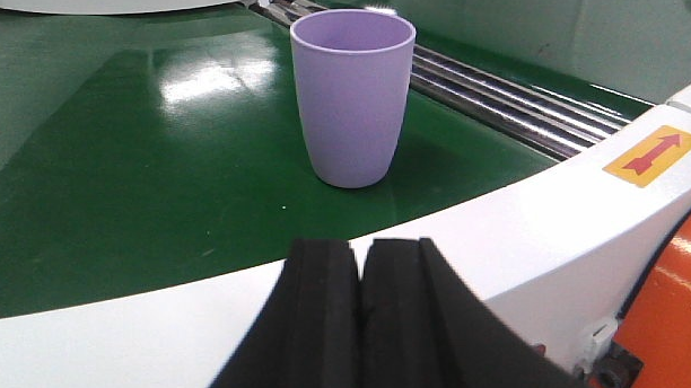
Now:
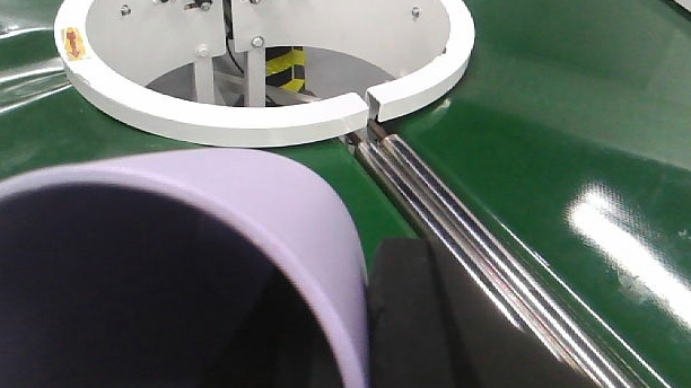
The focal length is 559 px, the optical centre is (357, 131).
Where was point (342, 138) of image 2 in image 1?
[249, 4]
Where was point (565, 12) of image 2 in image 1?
out of view
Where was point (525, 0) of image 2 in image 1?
out of view
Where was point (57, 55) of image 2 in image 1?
out of view
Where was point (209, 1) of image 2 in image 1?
out of view
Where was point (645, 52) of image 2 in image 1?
out of view
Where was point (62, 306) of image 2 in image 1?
out of view
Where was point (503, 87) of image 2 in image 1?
out of view
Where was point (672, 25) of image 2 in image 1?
out of view
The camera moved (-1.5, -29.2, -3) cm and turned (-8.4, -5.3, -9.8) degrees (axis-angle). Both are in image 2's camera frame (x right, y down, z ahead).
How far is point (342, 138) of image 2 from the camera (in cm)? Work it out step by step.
Same point in image 1: (249, 4)
Lens distortion: small
Without the rotation = (249, 4) rotated by (8.4, 5.3, 9.8) degrees = (329, -96)
Shift in y = -96 - 138 = -234 px
Pixels from centre = -96 - 131 = -227 px
Depth = (focal length * move down - pixels from centre * move ahead) / shift = (559 * (-29.2) - (-227) * (-3)) / (-234) = (-16322.8 - 681) / (-234) = -17003.8 / (-234) = 72.7 cm
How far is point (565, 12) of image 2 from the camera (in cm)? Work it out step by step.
Same point in image 1: out of view, so can't triangulate
Depth ~ 107.9 cm
